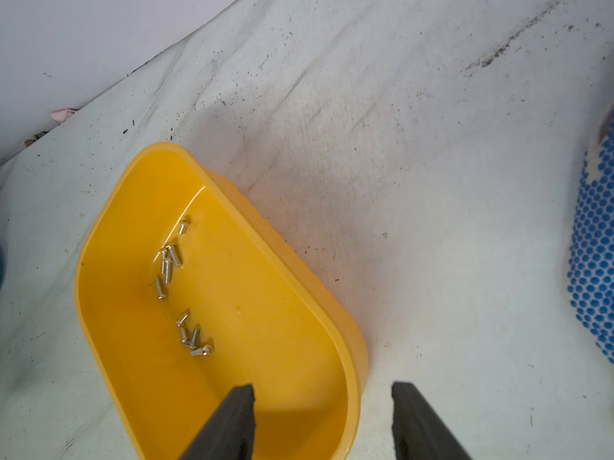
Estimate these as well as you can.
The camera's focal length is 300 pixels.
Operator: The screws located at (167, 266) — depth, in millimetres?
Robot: 308 millimetres
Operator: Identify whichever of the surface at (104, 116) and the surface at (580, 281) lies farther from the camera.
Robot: The surface at (104, 116)
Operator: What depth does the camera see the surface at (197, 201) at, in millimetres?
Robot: 299 millimetres
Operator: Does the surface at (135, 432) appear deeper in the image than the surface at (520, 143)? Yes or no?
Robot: Yes
